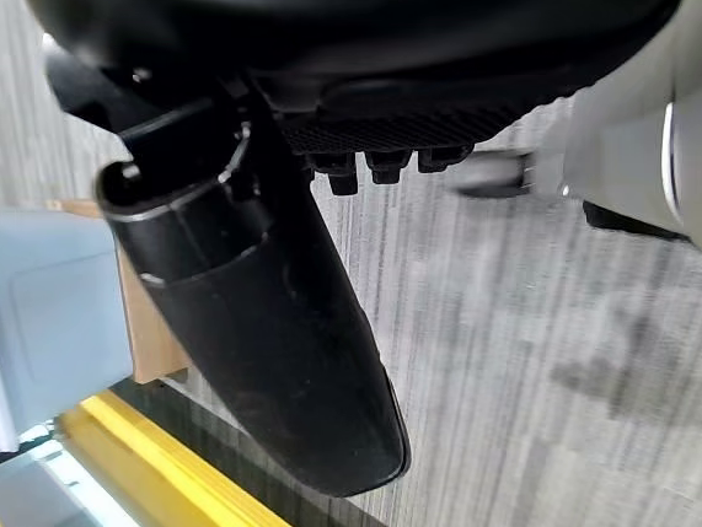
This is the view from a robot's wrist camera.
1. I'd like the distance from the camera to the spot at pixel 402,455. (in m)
The spot at pixel 402,455 sits about 0.100 m away.
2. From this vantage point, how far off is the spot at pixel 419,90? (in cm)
I'd say 6.5 cm.
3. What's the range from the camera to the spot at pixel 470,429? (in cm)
Close to 68.8 cm.
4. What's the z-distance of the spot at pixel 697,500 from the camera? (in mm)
Its depth is about 521 mm.
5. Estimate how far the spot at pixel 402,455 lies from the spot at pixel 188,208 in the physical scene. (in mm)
Somewhere around 83 mm.
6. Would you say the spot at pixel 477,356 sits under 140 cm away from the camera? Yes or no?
Yes
